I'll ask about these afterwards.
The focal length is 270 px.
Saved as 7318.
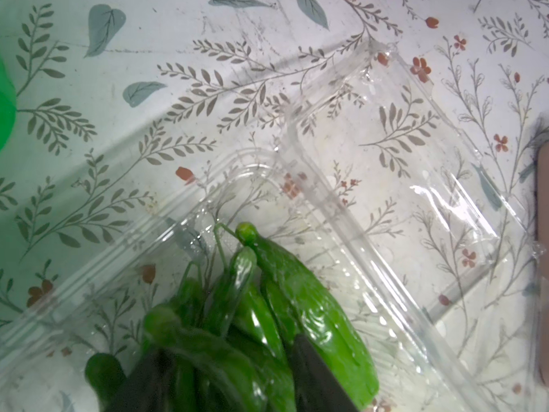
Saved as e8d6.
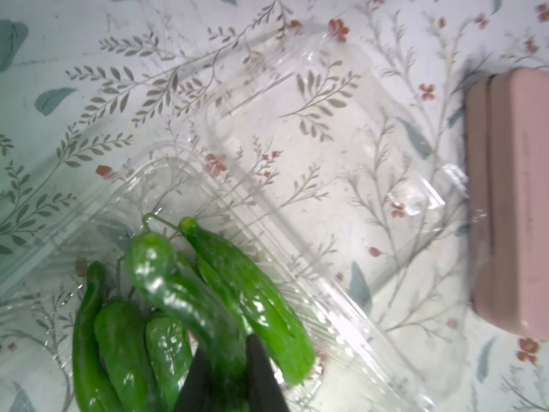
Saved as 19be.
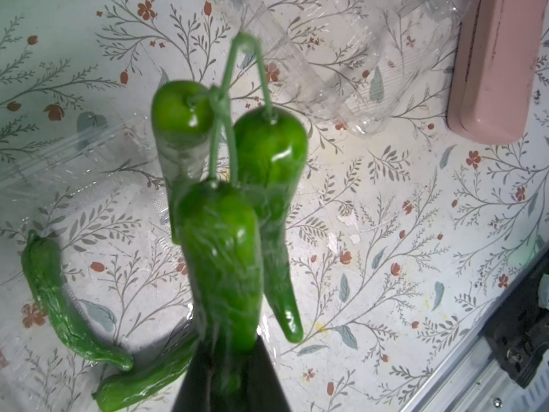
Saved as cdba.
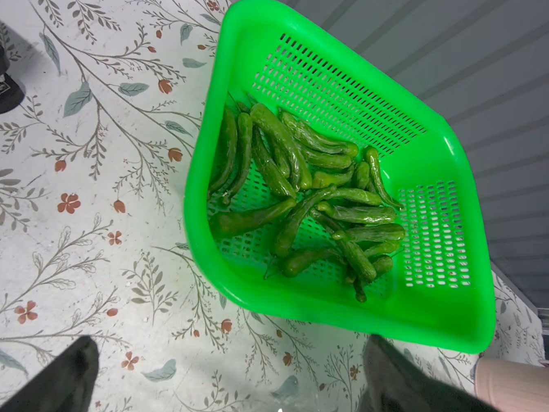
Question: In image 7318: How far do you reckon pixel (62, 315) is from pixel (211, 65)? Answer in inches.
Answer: 5.6 inches

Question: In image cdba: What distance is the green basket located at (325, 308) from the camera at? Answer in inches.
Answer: 8.3 inches

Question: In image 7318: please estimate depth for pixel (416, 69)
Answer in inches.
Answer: 8.3 inches

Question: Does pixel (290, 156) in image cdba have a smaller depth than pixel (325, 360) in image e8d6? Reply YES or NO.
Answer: NO

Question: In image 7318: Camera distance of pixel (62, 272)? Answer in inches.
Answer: 4.5 inches

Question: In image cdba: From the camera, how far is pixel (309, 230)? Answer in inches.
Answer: 13.7 inches

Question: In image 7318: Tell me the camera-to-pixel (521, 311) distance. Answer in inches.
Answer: 8.6 inches

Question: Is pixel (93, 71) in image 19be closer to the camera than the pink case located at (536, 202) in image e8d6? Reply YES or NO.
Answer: YES

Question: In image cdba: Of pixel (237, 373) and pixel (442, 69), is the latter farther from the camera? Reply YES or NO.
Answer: YES

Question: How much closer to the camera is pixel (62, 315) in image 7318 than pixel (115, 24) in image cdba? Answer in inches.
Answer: 5.6 inches

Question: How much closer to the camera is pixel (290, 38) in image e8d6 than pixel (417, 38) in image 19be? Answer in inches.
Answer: 4.1 inches

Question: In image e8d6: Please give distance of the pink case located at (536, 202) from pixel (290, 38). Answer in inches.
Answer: 7.3 inches

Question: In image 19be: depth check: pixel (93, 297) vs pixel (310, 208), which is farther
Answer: pixel (310, 208)

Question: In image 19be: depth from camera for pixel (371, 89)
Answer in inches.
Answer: 10.7 inches

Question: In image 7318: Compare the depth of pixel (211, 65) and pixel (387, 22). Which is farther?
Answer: pixel (387, 22)

